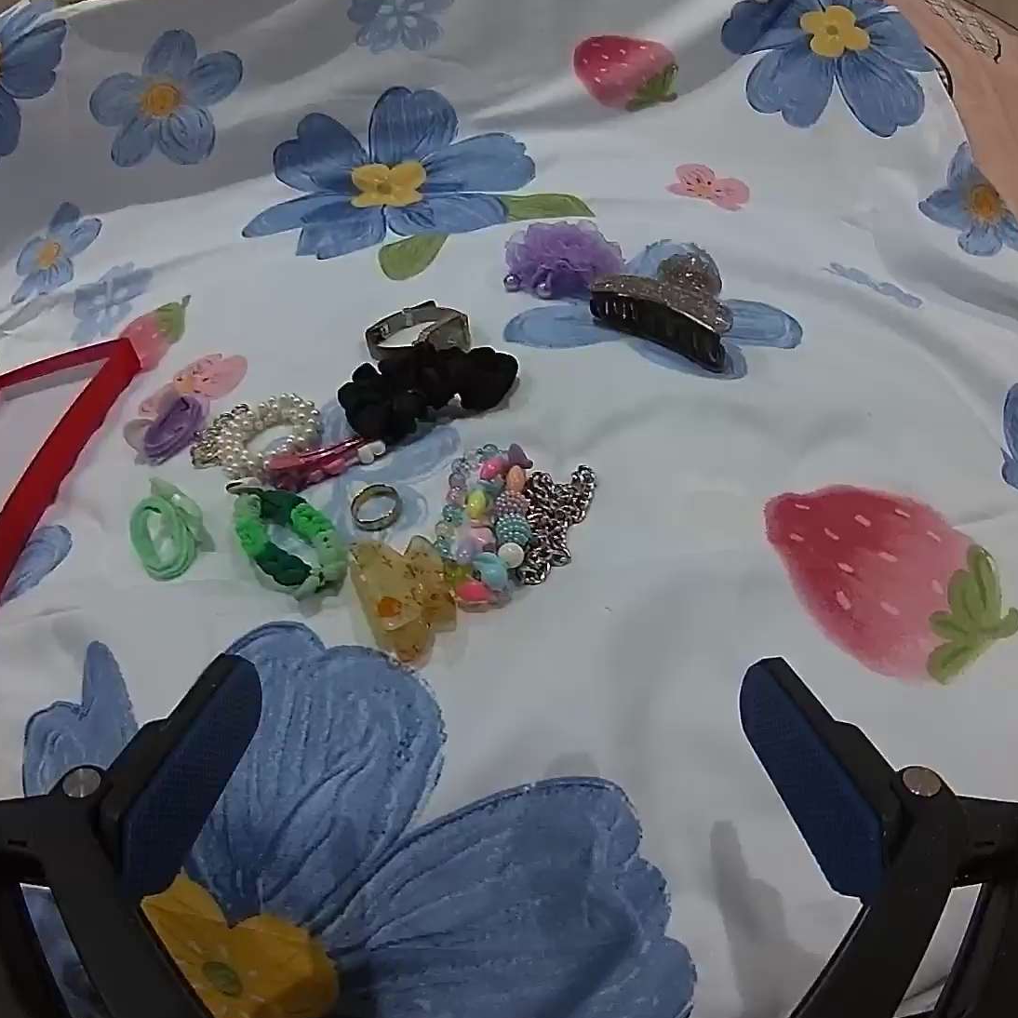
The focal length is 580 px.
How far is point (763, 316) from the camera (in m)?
0.330
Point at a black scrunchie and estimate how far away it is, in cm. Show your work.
Pixel: (384, 399)
Edges: (346, 416), (511, 356)
Apparent span = √((511 - 346)² + (416 - 356)²) = 176 px
True span ≈ 8.9 cm
Depth = focal length × true span / apparent span = 580 × 8.9 / 176 = 29.3 cm
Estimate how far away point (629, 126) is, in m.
0.506
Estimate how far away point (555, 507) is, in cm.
24.3
